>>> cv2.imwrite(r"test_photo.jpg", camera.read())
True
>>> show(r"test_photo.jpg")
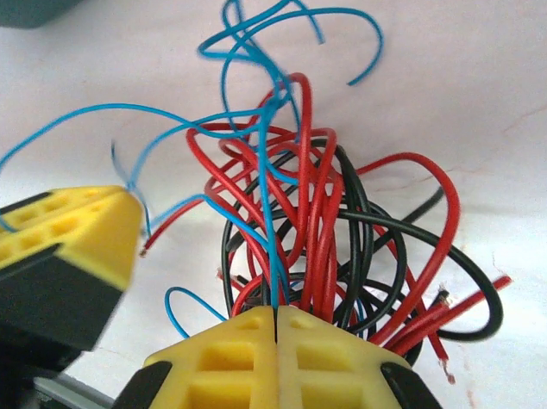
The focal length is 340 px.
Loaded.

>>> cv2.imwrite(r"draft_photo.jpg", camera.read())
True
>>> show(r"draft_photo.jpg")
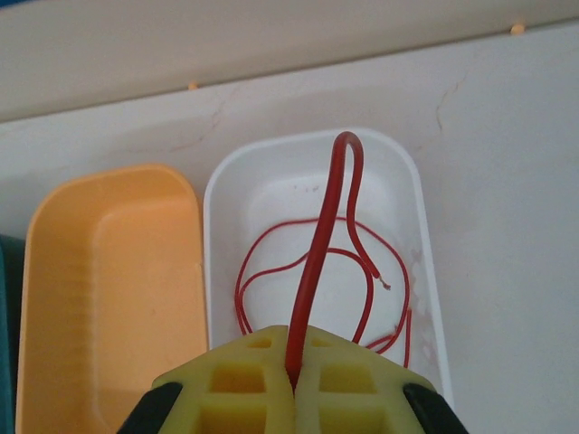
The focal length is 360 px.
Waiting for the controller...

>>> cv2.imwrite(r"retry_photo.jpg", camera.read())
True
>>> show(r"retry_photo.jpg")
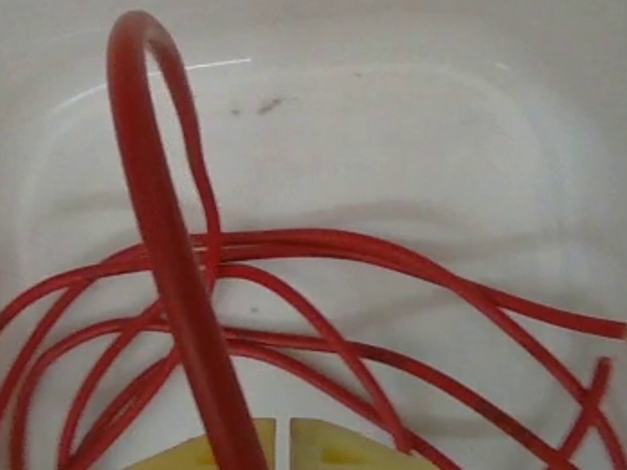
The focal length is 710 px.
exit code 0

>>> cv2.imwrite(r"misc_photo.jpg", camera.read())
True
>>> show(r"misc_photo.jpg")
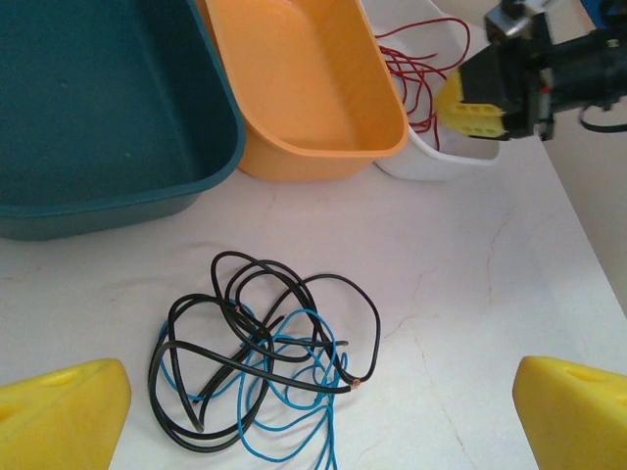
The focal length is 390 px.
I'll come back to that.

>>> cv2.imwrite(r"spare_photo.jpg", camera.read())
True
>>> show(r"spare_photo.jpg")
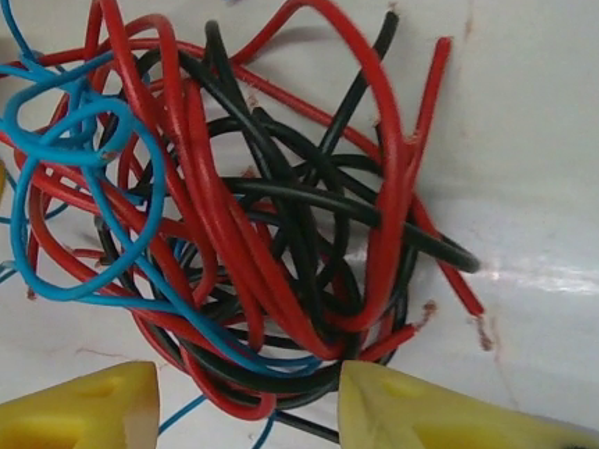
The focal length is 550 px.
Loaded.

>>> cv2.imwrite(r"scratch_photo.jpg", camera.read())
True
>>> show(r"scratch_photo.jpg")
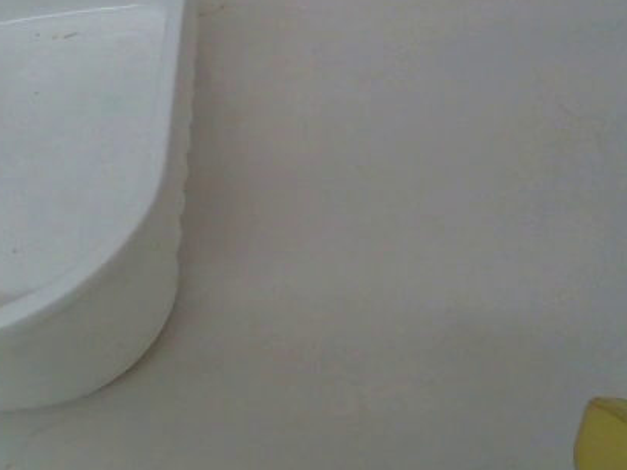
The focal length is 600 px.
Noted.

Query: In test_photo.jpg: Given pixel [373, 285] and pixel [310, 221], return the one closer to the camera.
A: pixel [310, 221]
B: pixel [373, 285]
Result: A: pixel [310, 221]
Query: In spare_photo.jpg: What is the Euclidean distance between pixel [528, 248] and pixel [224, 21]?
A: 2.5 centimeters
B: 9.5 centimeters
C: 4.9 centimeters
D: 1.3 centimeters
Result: B: 9.5 centimeters
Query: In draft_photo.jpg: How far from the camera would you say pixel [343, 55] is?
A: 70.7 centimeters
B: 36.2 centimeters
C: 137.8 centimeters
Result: B: 36.2 centimeters
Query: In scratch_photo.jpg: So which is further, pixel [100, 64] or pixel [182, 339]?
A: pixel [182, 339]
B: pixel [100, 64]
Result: B: pixel [100, 64]
